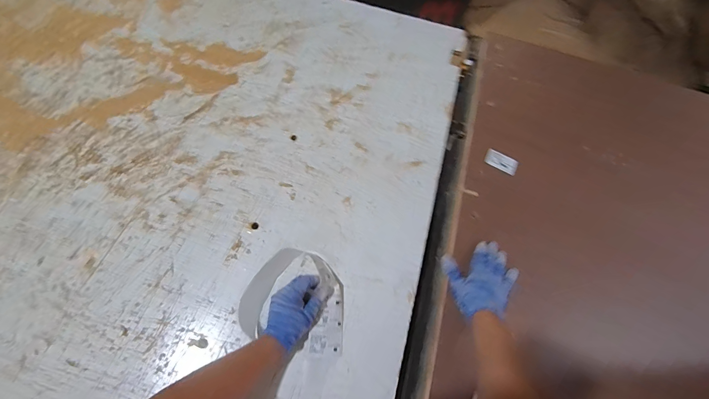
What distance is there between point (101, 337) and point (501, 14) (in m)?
2.653

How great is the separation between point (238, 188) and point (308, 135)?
7.58 inches

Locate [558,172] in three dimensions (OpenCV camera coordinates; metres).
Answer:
(0.479, -0.064, 0.775)

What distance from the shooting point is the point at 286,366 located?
21.97 inches

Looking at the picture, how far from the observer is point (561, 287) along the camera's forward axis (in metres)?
0.669

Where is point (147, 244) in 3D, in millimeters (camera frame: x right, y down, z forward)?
(-384, 83, 613)

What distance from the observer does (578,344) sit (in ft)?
1.963

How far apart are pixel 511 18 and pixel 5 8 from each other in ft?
8.025

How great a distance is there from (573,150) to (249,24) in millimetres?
856

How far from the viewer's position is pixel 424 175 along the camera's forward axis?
721 mm

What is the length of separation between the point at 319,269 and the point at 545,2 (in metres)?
2.328

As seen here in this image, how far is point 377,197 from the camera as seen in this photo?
688 millimetres

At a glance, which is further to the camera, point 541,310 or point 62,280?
point 541,310

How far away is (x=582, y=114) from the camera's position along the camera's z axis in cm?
75.8

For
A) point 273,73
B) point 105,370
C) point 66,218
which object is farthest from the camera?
point 273,73

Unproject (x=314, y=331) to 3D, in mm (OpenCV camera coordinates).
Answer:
(-69, 227, 565)

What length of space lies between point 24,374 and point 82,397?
98 millimetres

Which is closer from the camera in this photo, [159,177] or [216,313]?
[216,313]

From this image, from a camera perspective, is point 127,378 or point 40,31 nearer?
point 127,378

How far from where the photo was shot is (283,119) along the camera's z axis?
0.752 m

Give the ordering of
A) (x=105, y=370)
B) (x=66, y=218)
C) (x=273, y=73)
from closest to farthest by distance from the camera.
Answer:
1. (x=105, y=370)
2. (x=66, y=218)
3. (x=273, y=73)

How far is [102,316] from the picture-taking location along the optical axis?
561 mm

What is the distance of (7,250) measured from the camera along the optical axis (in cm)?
59.5
